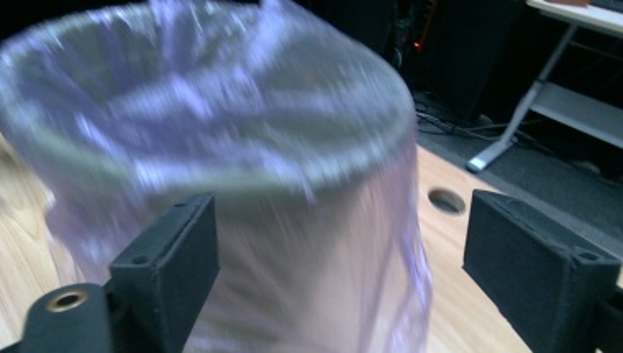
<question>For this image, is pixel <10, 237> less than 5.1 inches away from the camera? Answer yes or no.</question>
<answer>no</answer>
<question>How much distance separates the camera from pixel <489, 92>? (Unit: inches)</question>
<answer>around 69.4 inches</answer>
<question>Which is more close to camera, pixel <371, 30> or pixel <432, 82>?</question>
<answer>pixel <371, 30></answer>
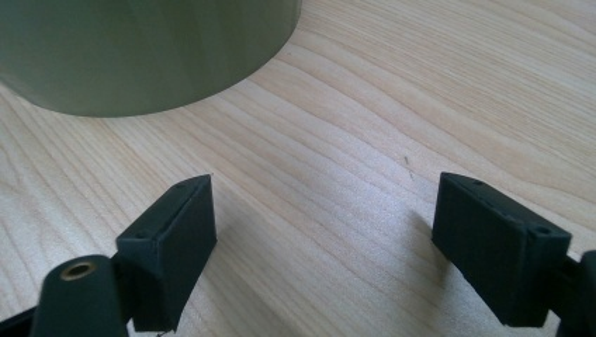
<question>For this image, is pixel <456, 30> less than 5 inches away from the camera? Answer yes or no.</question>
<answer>no</answer>
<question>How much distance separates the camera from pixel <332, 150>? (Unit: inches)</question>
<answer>around 4.8 inches</answer>
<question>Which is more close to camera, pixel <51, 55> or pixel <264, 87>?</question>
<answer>pixel <51, 55></answer>
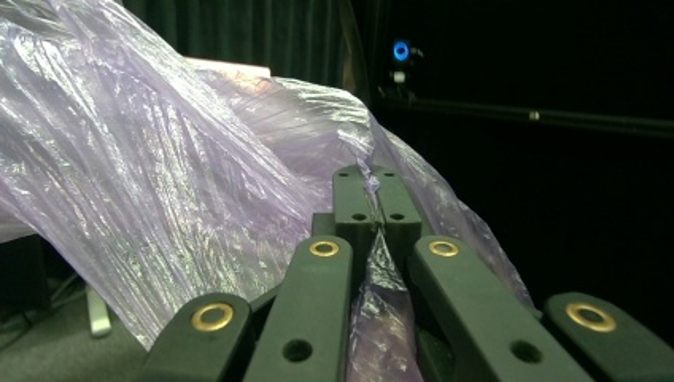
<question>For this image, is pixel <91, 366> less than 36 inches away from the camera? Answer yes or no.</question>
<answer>no</answer>
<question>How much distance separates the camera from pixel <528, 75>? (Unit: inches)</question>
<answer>around 41.4 inches</answer>
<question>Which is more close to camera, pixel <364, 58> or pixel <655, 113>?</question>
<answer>pixel <655, 113></answer>
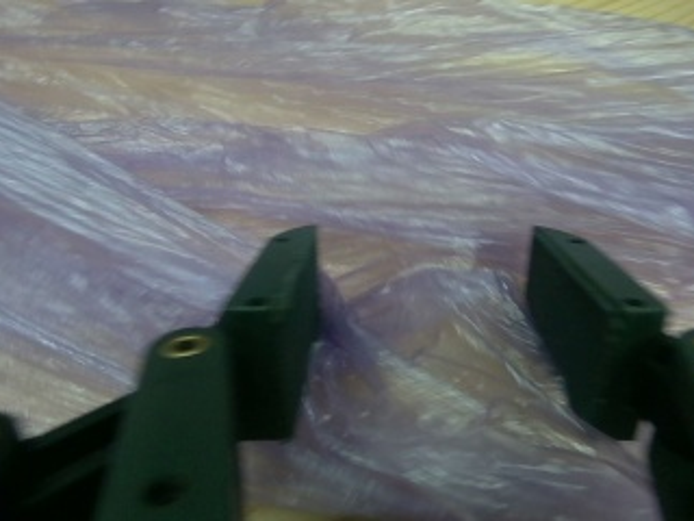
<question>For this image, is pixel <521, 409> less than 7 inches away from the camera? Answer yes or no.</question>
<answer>yes</answer>
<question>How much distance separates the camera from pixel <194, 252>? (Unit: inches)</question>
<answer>around 4.7 inches</answer>
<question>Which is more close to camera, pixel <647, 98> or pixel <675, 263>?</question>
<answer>pixel <675, 263></answer>
